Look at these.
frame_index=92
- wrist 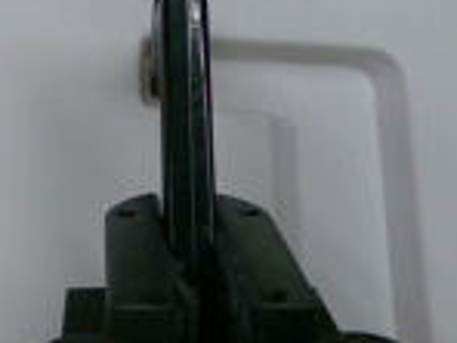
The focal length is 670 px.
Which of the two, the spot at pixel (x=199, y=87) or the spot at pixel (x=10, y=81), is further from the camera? the spot at pixel (x=10, y=81)
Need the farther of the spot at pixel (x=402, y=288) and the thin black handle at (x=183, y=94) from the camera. the spot at pixel (x=402, y=288)
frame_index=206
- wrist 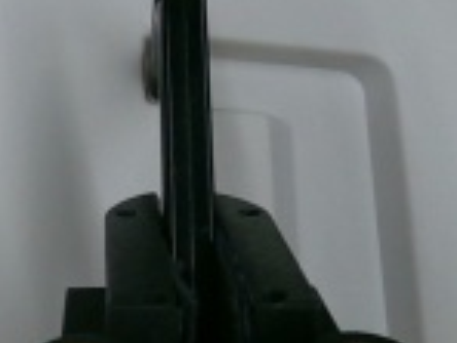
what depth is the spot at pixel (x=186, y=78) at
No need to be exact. 10 cm
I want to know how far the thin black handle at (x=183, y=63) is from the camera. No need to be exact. 10 cm
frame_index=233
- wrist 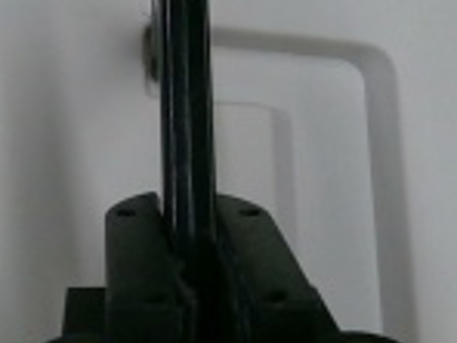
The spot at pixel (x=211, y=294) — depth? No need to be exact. 9 cm
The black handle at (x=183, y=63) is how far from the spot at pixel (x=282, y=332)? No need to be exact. 4 cm
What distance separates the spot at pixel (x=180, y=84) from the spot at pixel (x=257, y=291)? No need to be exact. 4 cm
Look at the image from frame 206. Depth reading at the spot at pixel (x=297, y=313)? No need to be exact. 8 cm
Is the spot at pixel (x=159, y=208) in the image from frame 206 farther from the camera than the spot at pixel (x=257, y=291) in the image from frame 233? yes
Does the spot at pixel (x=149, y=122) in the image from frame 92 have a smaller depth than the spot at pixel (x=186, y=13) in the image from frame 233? no
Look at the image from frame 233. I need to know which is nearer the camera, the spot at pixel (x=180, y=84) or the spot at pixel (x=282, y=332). the spot at pixel (x=282, y=332)
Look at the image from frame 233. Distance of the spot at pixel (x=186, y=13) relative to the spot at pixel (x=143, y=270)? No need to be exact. 4 cm
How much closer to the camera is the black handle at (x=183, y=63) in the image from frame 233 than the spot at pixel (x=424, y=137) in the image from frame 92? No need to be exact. 10 cm
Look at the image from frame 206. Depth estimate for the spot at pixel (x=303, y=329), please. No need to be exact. 8 cm
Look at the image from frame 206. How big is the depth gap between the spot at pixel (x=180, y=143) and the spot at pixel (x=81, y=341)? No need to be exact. 3 cm
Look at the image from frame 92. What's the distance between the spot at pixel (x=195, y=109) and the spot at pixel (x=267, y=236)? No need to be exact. 2 cm
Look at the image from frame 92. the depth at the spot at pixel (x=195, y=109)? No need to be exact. 10 cm
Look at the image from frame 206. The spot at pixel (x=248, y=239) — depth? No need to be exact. 9 cm
